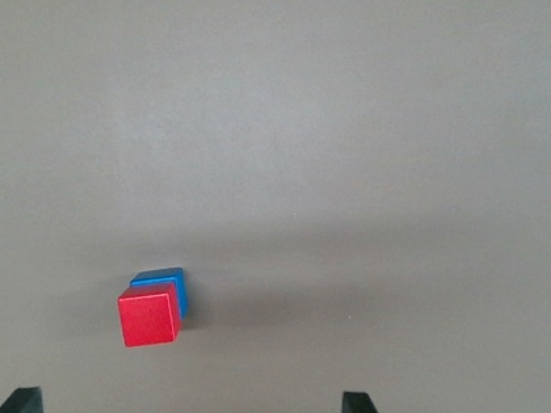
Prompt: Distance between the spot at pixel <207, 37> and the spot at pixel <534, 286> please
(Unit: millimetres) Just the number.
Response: 453

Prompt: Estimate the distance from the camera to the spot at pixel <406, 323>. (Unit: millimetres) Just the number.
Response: 582

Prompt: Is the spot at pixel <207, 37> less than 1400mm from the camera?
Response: yes

